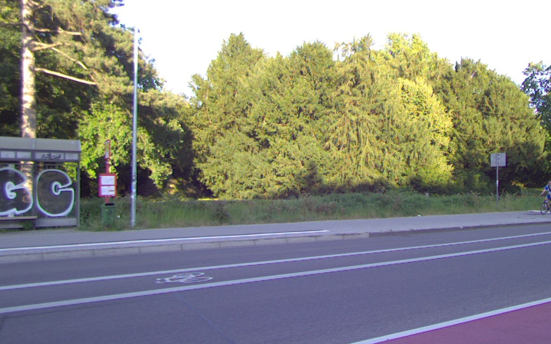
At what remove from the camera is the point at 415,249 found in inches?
387

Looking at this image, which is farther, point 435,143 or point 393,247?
point 435,143

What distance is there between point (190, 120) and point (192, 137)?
3060mm

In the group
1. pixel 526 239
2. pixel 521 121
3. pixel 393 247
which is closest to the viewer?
pixel 393 247

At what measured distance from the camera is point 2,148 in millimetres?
13949

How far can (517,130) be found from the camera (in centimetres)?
4202

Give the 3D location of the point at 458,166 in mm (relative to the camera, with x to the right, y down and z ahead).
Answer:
(19518, -566, 43952)

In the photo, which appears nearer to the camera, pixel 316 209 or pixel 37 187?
pixel 37 187

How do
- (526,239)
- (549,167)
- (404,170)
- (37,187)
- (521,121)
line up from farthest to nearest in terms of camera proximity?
(549,167), (521,121), (404,170), (37,187), (526,239)

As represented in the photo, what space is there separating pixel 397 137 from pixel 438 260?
1368 inches

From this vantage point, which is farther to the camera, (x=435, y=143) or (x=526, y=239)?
(x=435, y=143)

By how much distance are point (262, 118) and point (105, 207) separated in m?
27.5

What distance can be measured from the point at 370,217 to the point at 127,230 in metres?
9.84

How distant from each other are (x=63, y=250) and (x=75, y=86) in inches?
1581

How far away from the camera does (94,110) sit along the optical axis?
3943 cm

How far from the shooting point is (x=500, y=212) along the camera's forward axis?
2033cm

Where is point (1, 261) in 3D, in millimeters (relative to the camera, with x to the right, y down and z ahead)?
(-5544, 1766, 9228)

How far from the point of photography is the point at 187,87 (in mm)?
51542

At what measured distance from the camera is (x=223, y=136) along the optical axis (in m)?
47.1

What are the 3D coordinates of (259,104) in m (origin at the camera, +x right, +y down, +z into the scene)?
(-1.42, -6.02, 40.11)

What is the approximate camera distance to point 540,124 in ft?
175

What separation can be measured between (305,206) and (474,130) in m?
30.8

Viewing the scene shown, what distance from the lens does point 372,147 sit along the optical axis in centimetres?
3996
